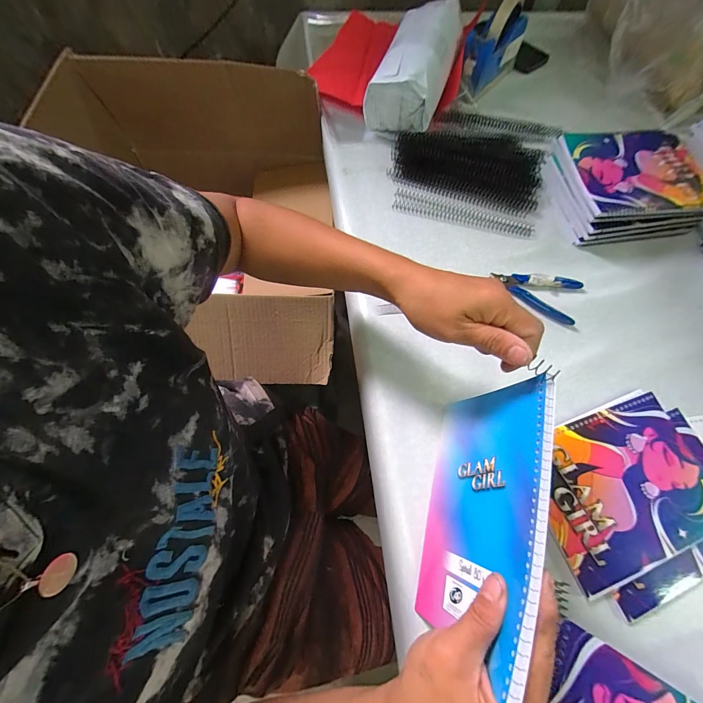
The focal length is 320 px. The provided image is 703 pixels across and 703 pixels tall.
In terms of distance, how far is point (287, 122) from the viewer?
0.593 metres

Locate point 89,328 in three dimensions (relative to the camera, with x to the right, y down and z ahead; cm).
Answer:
(-15.3, -1.3, 18.5)

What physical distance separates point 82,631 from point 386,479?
25.1cm

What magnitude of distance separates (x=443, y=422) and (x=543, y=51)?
0.794 meters

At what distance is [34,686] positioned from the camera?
0.486 feet

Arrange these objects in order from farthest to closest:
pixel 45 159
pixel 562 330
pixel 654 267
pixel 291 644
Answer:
pixel 654 267
pixel 562 330
pixel 291 644
pixel 45 159

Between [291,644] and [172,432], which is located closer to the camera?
[172,432]

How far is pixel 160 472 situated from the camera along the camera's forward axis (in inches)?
8.37

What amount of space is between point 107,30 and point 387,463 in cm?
108.7

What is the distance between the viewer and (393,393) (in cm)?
36.8

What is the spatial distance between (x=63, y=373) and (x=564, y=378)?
1.547 feet

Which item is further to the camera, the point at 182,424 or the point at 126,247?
the point at 182,424

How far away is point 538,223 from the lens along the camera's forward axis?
18.95 inches

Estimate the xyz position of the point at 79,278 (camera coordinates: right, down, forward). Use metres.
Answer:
(-0.145, -0.039, 0.168)

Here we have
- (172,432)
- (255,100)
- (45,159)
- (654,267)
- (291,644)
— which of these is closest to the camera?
(45,159)

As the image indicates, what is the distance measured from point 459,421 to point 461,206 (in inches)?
13.35

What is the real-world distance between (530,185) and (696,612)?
55.1cm

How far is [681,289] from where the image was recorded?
462 mm

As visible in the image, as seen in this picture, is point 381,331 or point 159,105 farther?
point 159,105

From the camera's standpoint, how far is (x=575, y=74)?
648mm

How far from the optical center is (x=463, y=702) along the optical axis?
18.0 cm

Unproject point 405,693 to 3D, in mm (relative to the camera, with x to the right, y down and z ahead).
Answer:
(34, 217, 200)

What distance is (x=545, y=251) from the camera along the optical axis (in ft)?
1.518
